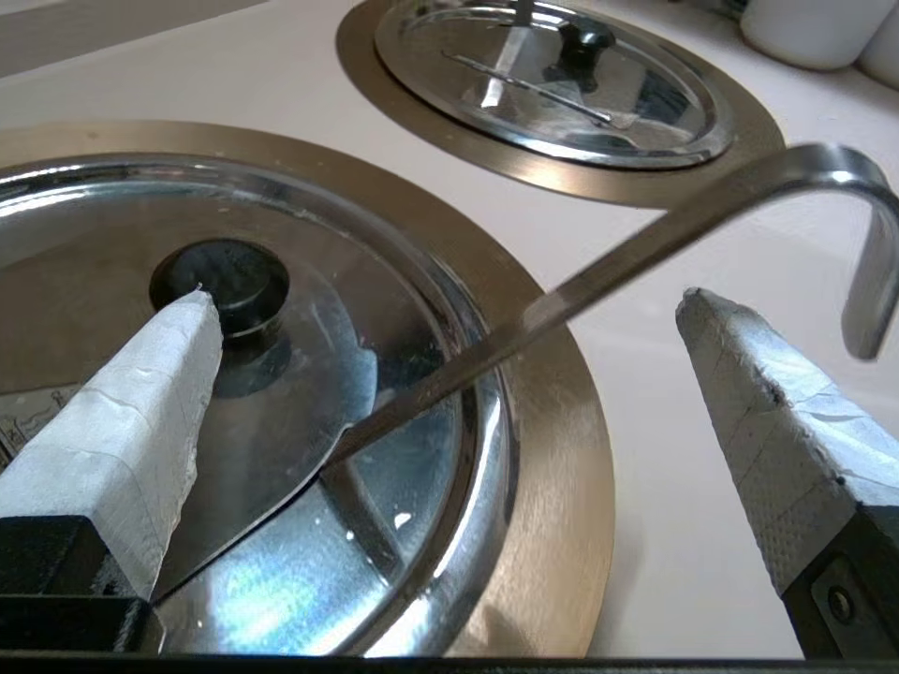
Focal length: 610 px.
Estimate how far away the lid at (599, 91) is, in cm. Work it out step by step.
True size ≈ 24.5 cm
Endpoints: (375, 36), (732, 125)
Apparent size = √((732 − 375)² + (125 − 36)²) = 368 px
Depth = focal length × true size ÷ apparent size = 610 × 24.5 ÷ 368 = 40.6 cm
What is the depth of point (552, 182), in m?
0.322
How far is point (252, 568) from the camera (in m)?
0.160
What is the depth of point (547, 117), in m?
0.367
